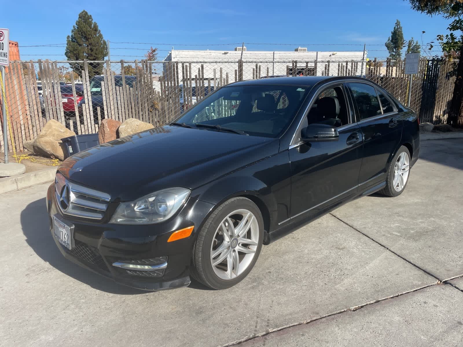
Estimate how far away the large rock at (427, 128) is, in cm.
1057.0
